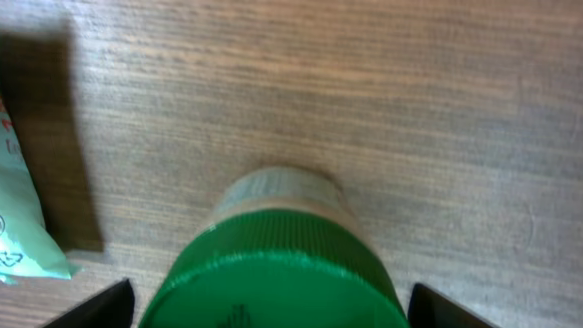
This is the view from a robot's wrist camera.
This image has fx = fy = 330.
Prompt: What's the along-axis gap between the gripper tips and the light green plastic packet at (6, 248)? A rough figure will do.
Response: 3 cm

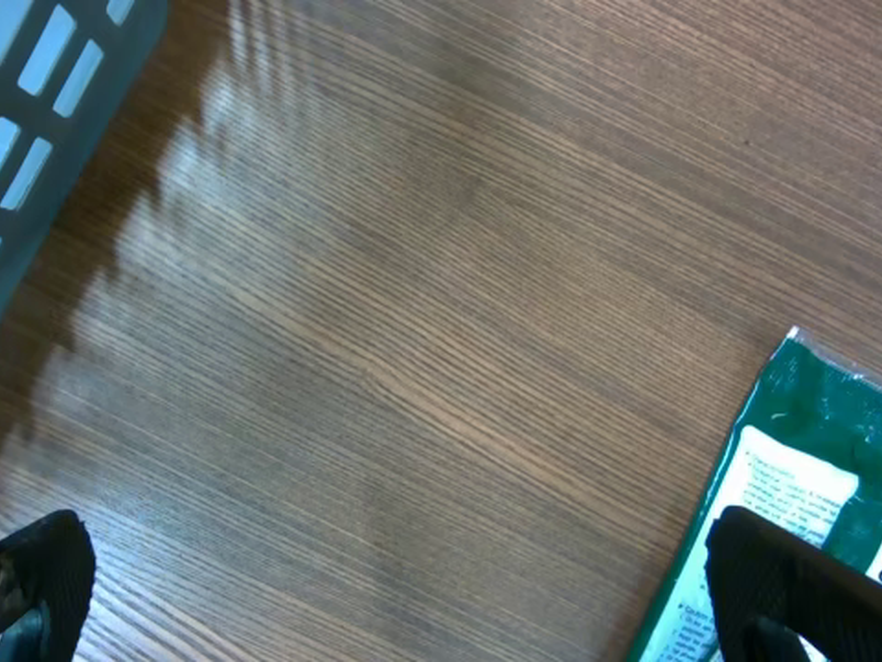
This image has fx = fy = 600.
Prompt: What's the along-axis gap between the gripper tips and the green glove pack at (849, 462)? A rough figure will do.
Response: 13 cm

